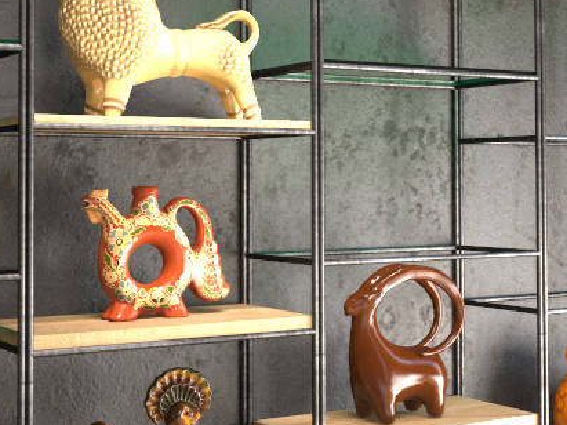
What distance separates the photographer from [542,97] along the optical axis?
2.31 metres

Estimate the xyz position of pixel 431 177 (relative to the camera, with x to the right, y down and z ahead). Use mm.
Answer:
(306, -73, 2517)

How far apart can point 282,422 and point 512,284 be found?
644mm

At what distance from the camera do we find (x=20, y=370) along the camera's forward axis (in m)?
1.83

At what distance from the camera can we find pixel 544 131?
2.31 meters

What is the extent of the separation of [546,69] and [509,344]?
2.00 feet

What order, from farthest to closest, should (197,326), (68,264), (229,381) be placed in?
(229,381)
(68,264)
(197,326)

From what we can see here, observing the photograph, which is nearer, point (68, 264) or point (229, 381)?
point (68, 264)

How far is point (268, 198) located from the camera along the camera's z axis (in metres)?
2.33

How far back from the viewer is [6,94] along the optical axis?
2085 mm

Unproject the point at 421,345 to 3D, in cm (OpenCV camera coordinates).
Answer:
(26, 25, 233)

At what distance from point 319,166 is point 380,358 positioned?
40 cm

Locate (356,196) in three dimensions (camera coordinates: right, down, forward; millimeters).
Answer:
(146, -32, 2429)

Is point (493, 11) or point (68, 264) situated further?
point (493, 11)

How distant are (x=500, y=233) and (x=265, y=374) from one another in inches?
24.6

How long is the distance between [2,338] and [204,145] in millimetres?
523

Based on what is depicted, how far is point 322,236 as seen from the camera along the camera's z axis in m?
2.07

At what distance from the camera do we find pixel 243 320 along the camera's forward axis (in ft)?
6.61

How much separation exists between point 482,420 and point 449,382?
0.89 ft

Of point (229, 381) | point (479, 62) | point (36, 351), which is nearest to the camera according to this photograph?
point (36, 351)

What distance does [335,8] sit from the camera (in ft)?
7.87

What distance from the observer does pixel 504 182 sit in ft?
8.57

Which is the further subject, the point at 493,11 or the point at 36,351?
the point at 493,11
